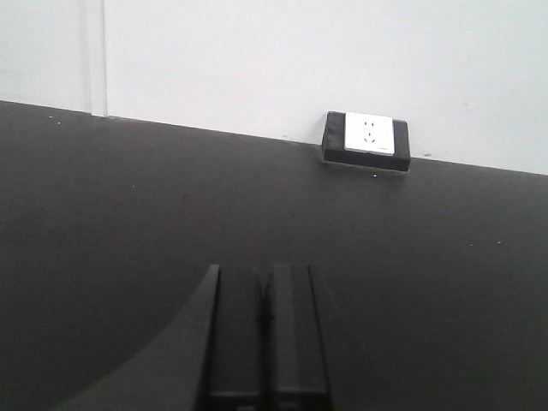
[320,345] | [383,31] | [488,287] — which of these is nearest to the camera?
[320,345]

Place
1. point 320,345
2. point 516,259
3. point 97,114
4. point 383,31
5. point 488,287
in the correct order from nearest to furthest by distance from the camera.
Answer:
point 320,345 < point 488,287 < point 516,259 < point 383,31 < point 97,114

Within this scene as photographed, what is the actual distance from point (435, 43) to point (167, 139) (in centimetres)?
49.4

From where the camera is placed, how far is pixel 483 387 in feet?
1.07

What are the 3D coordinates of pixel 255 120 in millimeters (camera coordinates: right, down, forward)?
(-18, -127, 815)

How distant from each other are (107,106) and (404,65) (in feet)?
1.83

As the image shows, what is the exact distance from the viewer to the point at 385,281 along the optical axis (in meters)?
0.44

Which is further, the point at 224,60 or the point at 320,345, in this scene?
the point at 224,60

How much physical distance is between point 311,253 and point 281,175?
220 millimetres

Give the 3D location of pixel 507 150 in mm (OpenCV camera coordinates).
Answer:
(460, -68, 811)

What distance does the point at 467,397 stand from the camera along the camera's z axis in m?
0.31

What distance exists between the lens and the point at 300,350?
83mm

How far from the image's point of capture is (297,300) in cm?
9.8

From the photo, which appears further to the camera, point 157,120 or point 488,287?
point 157,120

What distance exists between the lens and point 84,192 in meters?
0.53

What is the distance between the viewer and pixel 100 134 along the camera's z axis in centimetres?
72.9

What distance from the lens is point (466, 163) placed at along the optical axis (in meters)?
0.83

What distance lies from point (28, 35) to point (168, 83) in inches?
10.26

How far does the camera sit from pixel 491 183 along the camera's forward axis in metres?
0.74

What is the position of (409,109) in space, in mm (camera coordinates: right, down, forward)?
(268, -143, 788)

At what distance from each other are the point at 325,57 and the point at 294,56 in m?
0.06

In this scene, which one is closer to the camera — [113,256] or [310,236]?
[113,256]

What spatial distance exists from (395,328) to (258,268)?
14.0cm
